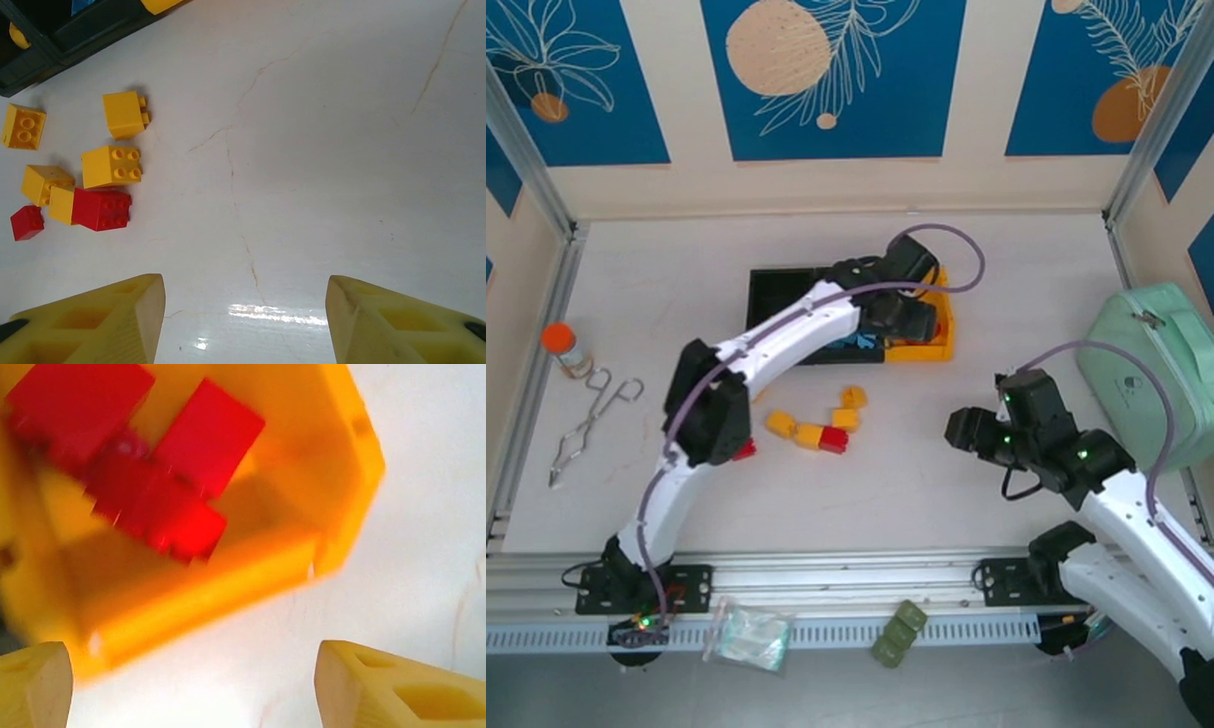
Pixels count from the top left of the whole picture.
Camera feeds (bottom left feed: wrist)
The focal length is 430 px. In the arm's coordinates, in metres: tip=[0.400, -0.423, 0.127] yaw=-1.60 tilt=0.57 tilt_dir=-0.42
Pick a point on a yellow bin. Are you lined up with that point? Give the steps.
Yellow bin: at (334, 406)
Spot straight below the gripper: (152, 614)
Gap right in the picture ≈ 0.054 m
Gap up in the picture ≈ 0.068 m
Picture right, in the arm's axes = (cos(yaw), sin(yaw)) = (cos(-1.60), sin(-1.60)) = (-0.029, -1.000)
Picture up, in the arm's axes = (-sin(yaw), cos(yaw)) = (1.000, -0.029)
Move = gap right × picture right + gap up × picture up = 0.054 × (-0.029, -1.000) + 0.068 × (1.000, -0.029) = (0.066, -0.056) m
Goal = tip + move = (0.400, -0.423) + (0.066, -0.056) = (0.466, -0.479) m
Distance to move = √(0.066² + (-0.056)²) = 0.087 m
Lined up (within 0.02 m)? 0.087 ≥ 0.02, so no
